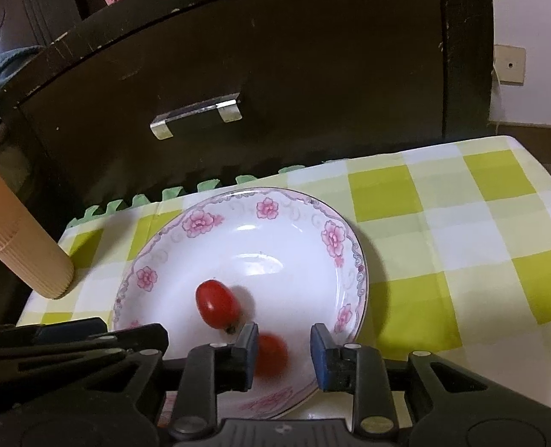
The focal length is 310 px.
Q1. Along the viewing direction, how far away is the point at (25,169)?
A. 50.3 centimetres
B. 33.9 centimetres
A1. B.

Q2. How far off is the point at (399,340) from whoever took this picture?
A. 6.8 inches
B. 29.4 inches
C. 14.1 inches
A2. A.

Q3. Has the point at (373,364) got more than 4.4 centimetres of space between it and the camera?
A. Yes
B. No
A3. A.

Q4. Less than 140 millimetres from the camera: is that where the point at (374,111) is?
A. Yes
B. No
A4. B.

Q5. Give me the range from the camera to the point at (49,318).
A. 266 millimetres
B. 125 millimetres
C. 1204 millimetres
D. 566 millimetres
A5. A.

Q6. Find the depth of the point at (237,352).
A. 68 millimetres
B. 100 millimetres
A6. B.

